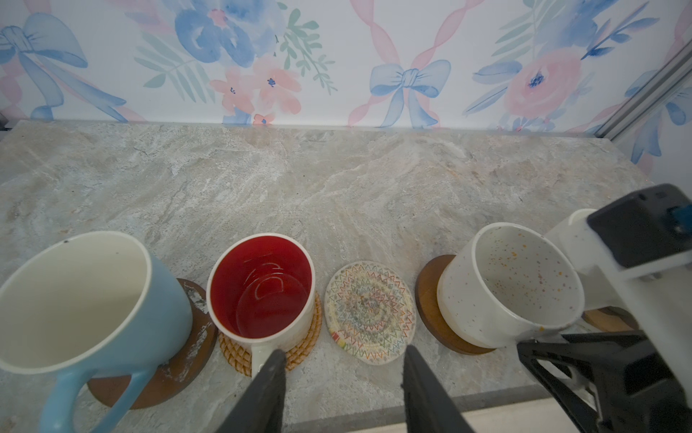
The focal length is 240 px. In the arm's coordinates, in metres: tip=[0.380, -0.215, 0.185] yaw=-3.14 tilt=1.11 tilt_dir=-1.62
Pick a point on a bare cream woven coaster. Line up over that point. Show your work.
Bare cream woven coaster: pixel (370, 310)
Where the gripper would land: (320, 395)
Offset right in the picture ≈ 0.052 m
Offset up in the picture ≈ 0.072 m
Picture right, in the arm's axes = (cos(yaw), sin(yaw)) = (cos(-3.14), sin(-3.14)) = (-1.000, -0.002)
Picture up, in the arm's axes = (-sin(yaw), cos(yaw)) = (0.002, -1.000)
Move = offset right × picture right + offset up × picture up = 0.052 × (-1.000, -0.002) + 0.072 × (0.002, -1.000) = (-0.052, -0.072) m
New position = tip + move = (0.380, -0.215) + (-0.052, -0.072) = (0.328, -0.287) m
Length of the move = √((-0.052)² + (-0.072)²) = 0.089 m
Lined up before the move (within 0.02 m)? 0.089 ≥ 0.02, so no
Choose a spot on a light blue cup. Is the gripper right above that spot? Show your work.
Light blue cup: pixel (86, 296)
Where the gripper would land: (320, 395)
Offset right in the picture ≈ -0.188 m
Offset up in the picture ≈ 0.055 m
Picture right, in the arm's axes = (cos(yaw), sin(yaw)) = (cos(-3.14), sin(-3.14)) = (-1.000, -0.002)
Picture up, in the arm's axes = (-sin(yaw), cos(yaw)) = (0.002, -1.000)
Move = offset right × picture right + offset up × picture up = -0.188 × (-1.000, -0.002) + 0.055 × (0.002, -1.000) = (0.188, -0.055) m
New position = tip + move = (0.380, -0.215) + (0.188, -0.055) = (0.568, -0.270) m
Length of the move = √(0.188² + (-0.055)²) = 0.196 m
Lined up (within 0.02 m)? 0.196 ≥ 0.02, so no
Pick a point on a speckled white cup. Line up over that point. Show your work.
Speckled white cup: pixel (505, 285)
Where the gripper would land: (320, 395)
Offset right in the picture ≈ 0.198 m
Offset up in the picture ≈ 0.091 m
Picture right, in the arm's axes = (cos(yaw), sin(yaw)) = (cos(-3.14), sin(-3.14)) = (-1.000, -0.002)
Picture up, in the arm's axes = (-sin(yaw), cos(yaw)) = (0.002, -1.000)
Move = offset right × picture right + offset up × picture up = 0.198 × (-1.000, -0.002) + 0.091 × (0.002, -1.000) = (-0.198, -0.091) m
New position = tip + move = (0.380, -0.215) + (-0.198, -0.091) = (0.182, -0.306) m
Length of the move = √((-0.198)² + (-0.091)²) = 0.218 m
Lined up before the move (within 0.02 m)? 0.218 ≥ 0.02, so no
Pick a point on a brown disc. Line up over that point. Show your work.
Brown disc: pixel (187, 359)
Where the gripper would land: (320, 395)
Offset right in the picture ≈ -0.125 m
Offset up in the picture ≈ 0.024 m
Picture right, in the arm's axes = (cos(yaw), sin(yaw)) = (cos(-3.14), sin(-3.14)) = (-1.000, -0.002)
Picture up, in the arm's axes = (-sin(yaw), cos(yaw)) = (0.002, -1.000)
Move = offset right × picture right + offset up × picture up = -0.125 × (-1.000, -0.002) + 0.024 × (0.002, -1.000) = (0.125, -0.024) m
New position = tip + move = (0.380, -0.215) + (0.125, -0.024) = (0.505, -0.239) m
Length of the move = √(0.125² + (-0.024)²) = 0.127 m
Lined up before the move (within 0.02 m)? 0.127 ≥ 0.02, so no
